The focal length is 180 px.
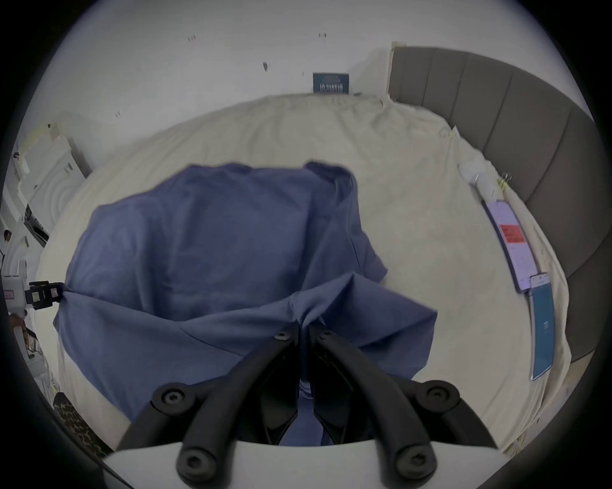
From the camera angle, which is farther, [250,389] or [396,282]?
[396,282]

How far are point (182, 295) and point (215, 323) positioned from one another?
51 mm

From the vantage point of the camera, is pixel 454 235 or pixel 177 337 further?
pixel 454 235

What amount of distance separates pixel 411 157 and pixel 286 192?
23.0 centimetres

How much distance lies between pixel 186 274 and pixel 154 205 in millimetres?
152

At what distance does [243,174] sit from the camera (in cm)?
21.0

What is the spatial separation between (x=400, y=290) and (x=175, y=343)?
211mm

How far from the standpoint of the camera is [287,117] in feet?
1.275

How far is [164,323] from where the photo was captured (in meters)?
0.123

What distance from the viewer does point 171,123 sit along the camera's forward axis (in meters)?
0.670

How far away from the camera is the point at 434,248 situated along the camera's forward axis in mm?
162

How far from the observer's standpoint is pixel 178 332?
123 millimetres

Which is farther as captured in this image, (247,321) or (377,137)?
(377,137)

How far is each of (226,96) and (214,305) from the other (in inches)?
38.98

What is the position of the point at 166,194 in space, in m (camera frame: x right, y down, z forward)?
(-0.210, -0.077, 0.213)

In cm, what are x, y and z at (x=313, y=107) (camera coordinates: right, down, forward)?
(2.1, -41.4, 44.4)

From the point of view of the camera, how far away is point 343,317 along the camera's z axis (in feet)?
0.399

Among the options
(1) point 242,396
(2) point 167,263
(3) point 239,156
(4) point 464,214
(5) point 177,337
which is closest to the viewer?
(1) point 242,396

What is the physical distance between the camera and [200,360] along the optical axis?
0.120 meters

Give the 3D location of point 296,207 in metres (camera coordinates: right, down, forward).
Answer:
(-0.010, -0.037, 0.176)

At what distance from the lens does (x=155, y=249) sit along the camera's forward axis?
0.161m

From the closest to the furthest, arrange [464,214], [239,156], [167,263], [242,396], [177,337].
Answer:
[242,396] < [177,337] < [167,263] < [464,214] < [239,156]

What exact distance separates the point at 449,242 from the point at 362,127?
0.296m
